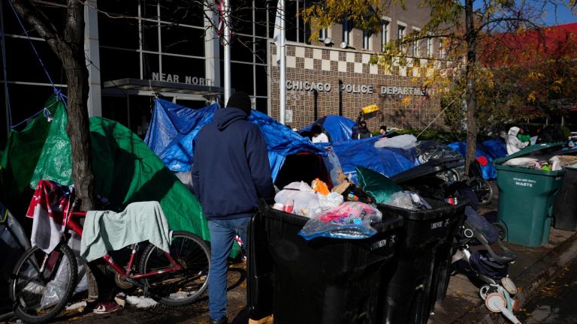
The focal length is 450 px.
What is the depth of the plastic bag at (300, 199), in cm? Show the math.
Edge pixels: (274, 199), (319, 199)
Real size ≈ 31.6 cm
Apparent size = 319 - 274 = 45 px
Distance from the camera = focal length * real size / apparent size = 450 * 31.6 / 45 = 316.0 cm
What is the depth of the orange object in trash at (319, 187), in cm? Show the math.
Edge pixels: (312, 181), (329, 193)
Real size ≈ 16.1 cm
Apparent size = sqrt((329 - 312)^2 + (193 - 181)^2) = 21 px
Distance from the camera = focal length * real size / apparent size = 450 * 16.1 / 21 = 345.0 cm
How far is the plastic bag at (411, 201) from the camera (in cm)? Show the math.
Edge pixels: (388, 198), (431, 207)
Real size ≈ 34.9 cm
Apparent size = sqrt((431 - 388)^2 + (207 - 198)^2) = 44 px
Distance from the camera = focal length * real size / apparent size = 450 * 34.9 / 44 = 356.9 cm
